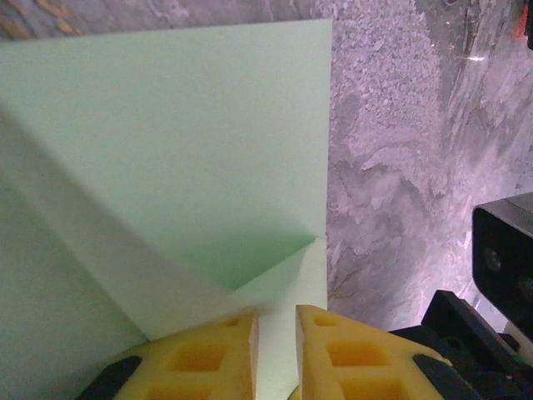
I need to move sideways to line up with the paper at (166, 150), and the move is 0.020 m to the left.
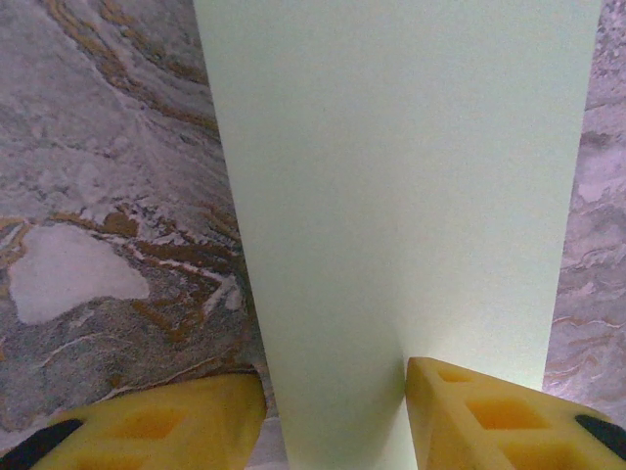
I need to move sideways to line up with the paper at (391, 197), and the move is 0.014 m to the right.
